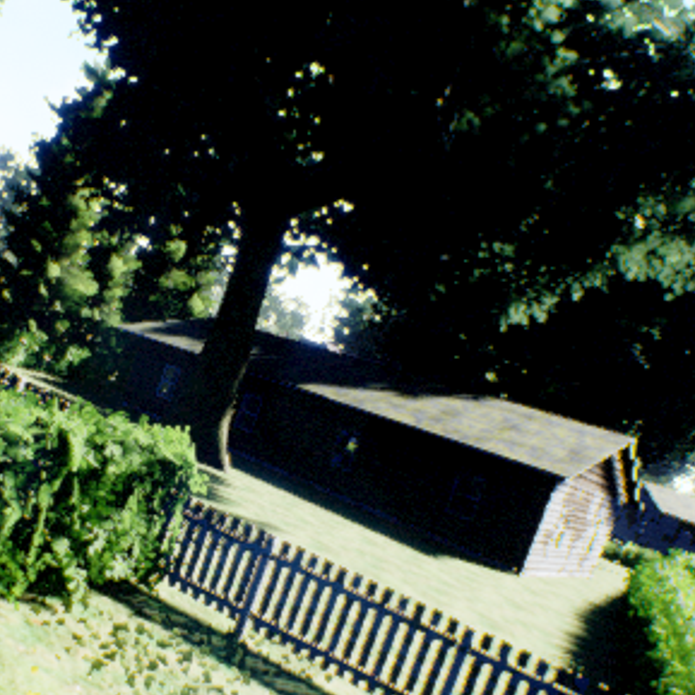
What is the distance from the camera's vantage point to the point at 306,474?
102 feet

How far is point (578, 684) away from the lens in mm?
8320

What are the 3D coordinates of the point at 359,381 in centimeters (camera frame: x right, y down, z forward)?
(24, 158, 3312)

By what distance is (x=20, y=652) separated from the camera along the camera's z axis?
6.50m

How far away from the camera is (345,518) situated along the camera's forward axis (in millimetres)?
25109

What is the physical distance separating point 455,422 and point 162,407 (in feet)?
45.5

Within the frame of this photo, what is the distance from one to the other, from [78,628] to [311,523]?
14018 mm

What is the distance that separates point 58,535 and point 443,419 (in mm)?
22664

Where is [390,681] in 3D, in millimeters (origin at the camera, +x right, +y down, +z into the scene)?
(455, 3880, 8829)

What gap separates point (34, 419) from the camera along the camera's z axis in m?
7.82

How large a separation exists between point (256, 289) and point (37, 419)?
19.6 meters

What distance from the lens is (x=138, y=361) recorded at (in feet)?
121

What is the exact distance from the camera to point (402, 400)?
3125 centimetres

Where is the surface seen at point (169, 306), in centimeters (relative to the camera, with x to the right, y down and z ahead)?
(-1163, -249, 4870)

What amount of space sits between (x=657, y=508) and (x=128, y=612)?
72.5 metres

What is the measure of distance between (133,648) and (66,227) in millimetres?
35396

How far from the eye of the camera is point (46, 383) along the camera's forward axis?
110ft

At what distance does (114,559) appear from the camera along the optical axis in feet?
28.1
